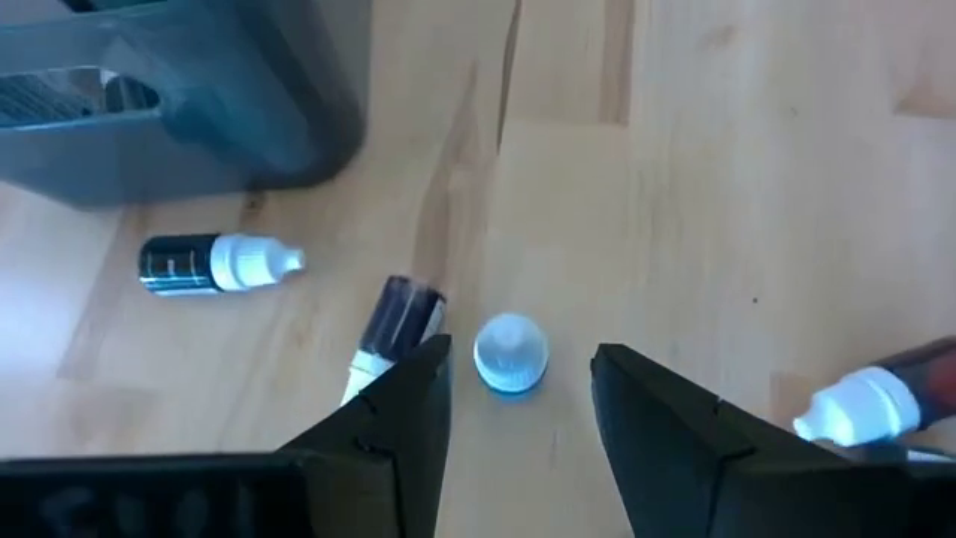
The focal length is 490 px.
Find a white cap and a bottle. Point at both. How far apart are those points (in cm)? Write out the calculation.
White cap: at (864, 410), depth ≈ 10.9 cm
Bottle: at (203, 263), depth ≈ 13.8 cm
Offset across the image ≈ 17.0 cm
Depth offset = 13.8 - 10.9 = 2.9 cm
Distance = sqrt(offset across the image^2 + depth offset^2) = sqrt(17.0^2 + 2.9^2) = 17.2 cm
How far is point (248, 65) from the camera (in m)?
0.114
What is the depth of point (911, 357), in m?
0.119
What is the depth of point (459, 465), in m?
0.120
